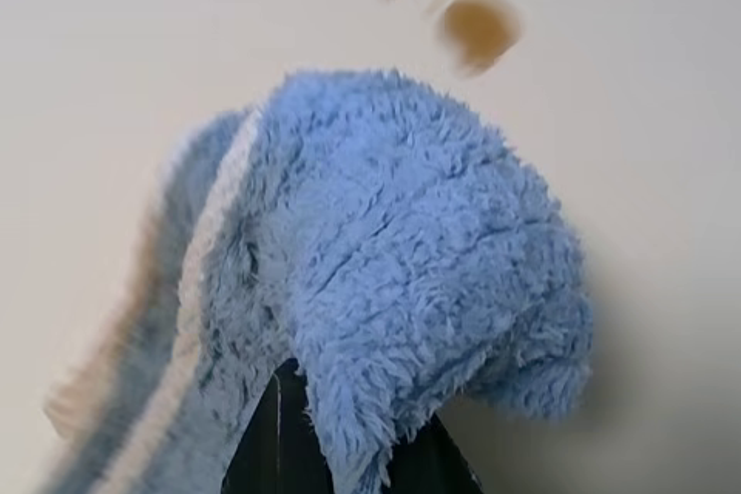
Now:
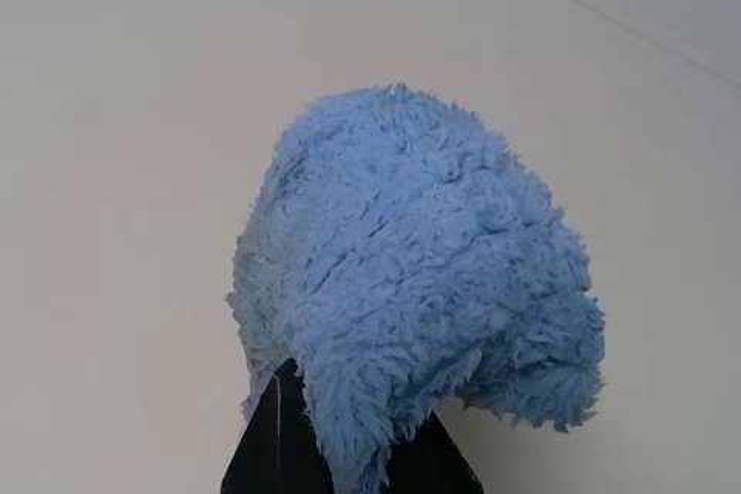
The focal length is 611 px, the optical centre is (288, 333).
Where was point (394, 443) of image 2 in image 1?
on the gripper
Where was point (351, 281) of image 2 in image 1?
moved
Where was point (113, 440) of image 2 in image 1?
hidden
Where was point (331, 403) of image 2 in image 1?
moved
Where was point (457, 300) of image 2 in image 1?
moved
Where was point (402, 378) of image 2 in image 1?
moved
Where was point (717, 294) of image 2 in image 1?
out of view
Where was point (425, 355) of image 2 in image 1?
moved
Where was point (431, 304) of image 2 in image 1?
moved
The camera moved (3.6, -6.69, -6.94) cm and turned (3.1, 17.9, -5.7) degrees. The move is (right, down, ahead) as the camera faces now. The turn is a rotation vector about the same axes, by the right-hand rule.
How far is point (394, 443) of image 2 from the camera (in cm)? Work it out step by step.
Same point in image 1: it moves with the camera, so can't triangulate
Depth by eye ≈ 9.4 cm
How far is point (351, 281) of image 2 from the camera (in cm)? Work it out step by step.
Same point in image 1: it moved, so can't triangulate
Depth by eye ≈ 9.7 cm
